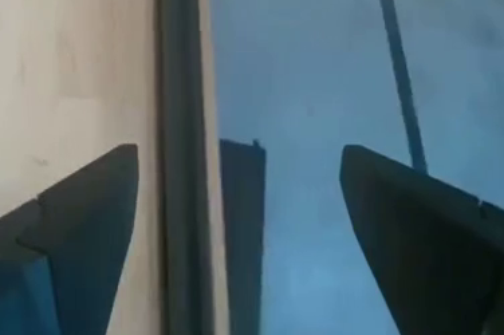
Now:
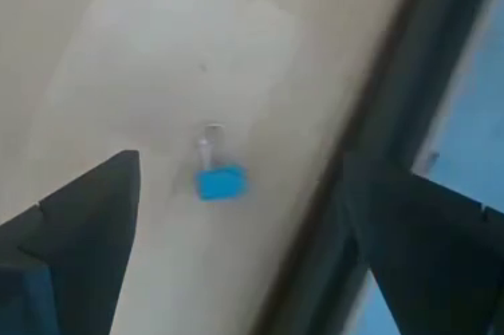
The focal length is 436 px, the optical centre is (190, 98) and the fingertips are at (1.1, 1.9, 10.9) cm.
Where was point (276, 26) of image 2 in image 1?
[83, 112]
